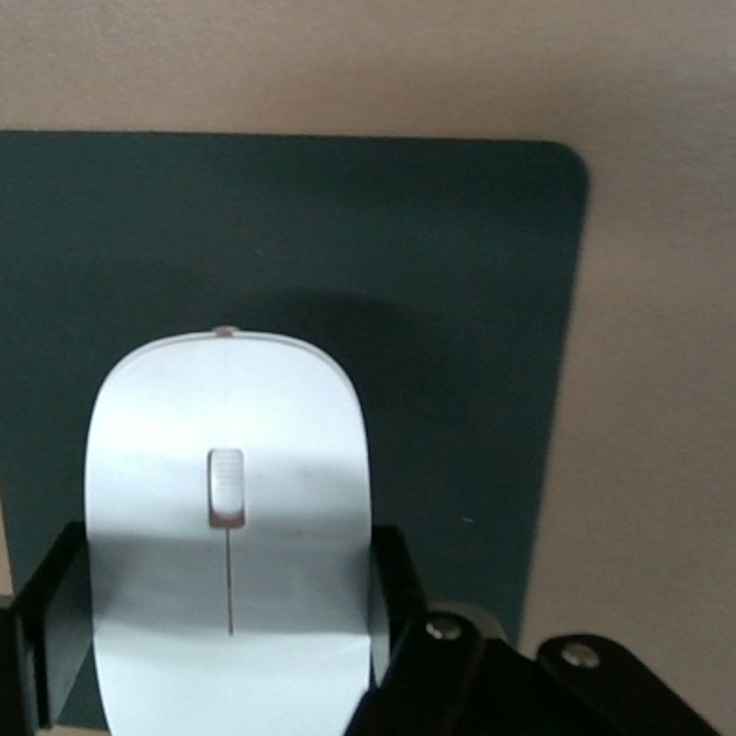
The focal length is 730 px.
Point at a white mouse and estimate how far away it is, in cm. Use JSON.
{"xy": [226, 475], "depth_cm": 13.9}
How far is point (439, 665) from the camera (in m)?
0.104
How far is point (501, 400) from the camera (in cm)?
19.5
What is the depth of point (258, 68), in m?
0.174
